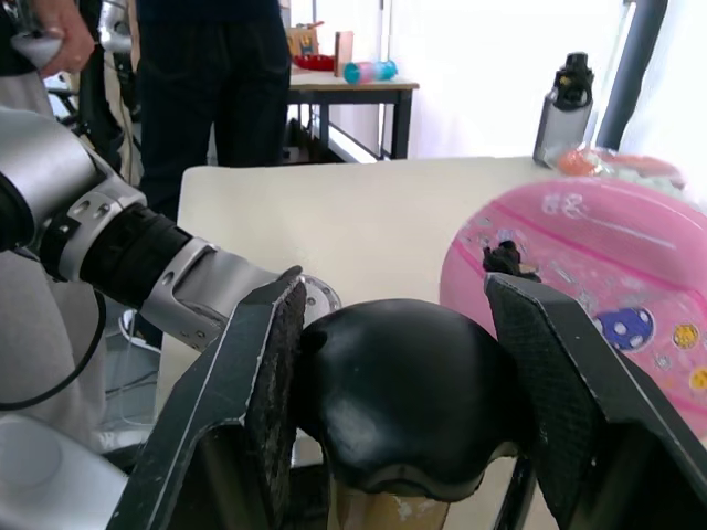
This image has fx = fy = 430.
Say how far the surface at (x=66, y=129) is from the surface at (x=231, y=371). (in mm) 261
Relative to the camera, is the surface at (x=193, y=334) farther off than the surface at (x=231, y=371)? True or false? true
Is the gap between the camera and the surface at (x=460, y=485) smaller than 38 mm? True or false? false
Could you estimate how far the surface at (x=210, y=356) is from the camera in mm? 67
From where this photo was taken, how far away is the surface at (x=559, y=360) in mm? 65
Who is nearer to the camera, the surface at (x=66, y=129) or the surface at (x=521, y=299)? surface at (x=521, y=299)
